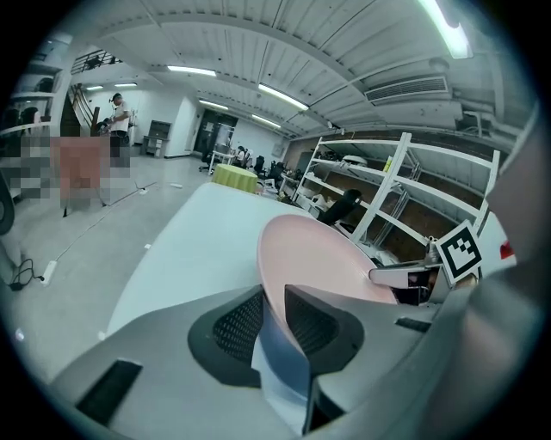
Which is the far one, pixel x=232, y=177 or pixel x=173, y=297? pixel x=232, y=177
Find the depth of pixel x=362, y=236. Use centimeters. around 147cm
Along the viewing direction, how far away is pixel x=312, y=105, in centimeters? around 273cm
